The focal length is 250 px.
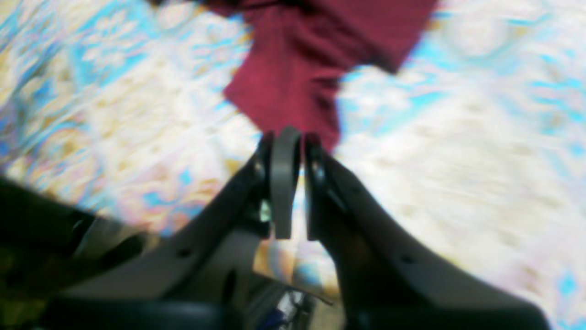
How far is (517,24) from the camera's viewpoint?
0.165m

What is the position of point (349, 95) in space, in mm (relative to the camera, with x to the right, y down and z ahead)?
(41, -50, 180)

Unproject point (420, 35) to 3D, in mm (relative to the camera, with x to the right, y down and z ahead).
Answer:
(91, -92, 177)

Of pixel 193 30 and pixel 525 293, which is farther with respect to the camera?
pixel 193 30

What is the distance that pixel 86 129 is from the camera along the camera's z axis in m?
0.227

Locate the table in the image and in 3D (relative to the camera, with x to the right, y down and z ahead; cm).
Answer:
(457, 161), at (10.3, -0.3, 15.6)

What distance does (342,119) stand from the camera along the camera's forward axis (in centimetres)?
17.8

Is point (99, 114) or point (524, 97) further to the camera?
point (99, 114)

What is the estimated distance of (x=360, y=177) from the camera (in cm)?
16.7

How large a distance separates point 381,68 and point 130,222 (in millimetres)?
223

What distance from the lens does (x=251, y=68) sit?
0.201 m

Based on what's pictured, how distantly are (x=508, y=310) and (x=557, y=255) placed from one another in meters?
0.151

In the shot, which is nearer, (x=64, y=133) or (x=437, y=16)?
(x=437, y=16)

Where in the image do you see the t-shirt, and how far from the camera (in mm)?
(302, 68), 192 mm

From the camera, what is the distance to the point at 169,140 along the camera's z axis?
0.206 m

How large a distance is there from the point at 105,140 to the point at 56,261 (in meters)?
0.895

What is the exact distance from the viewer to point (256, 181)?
0.090 meters

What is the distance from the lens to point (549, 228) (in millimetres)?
139

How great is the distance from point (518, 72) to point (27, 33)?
465 mm
